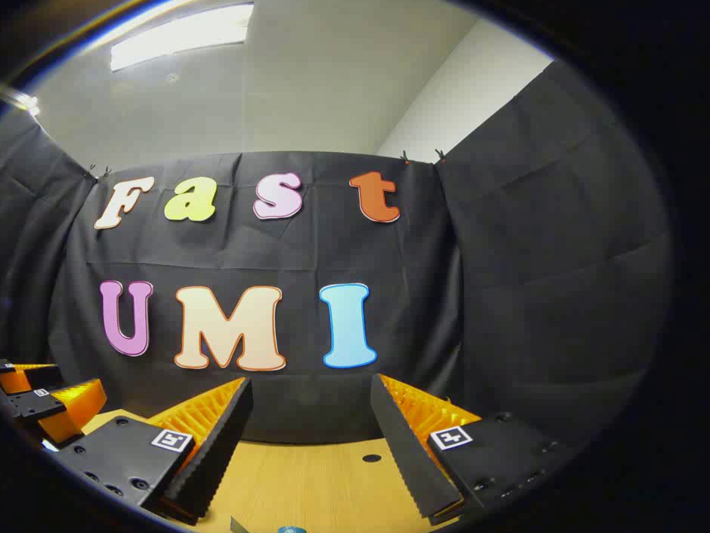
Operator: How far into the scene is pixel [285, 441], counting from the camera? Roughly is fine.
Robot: 0.60 m
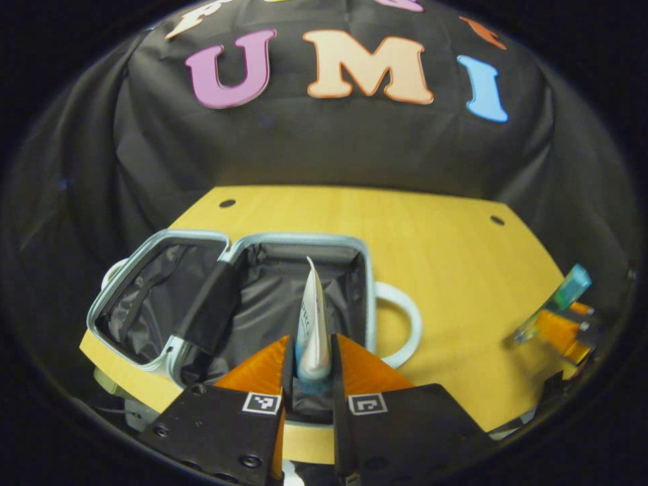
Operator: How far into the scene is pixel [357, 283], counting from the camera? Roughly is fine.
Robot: 0.32 m
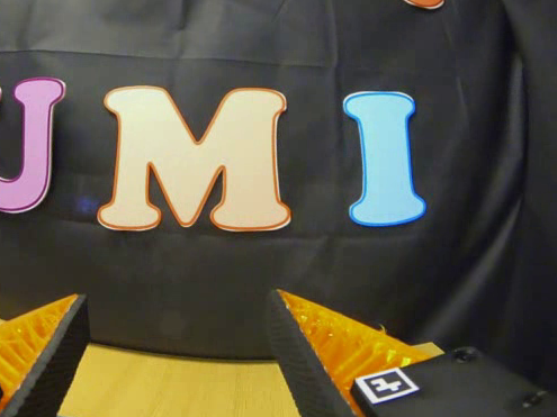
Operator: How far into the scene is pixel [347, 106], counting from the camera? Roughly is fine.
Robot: 0.76 m
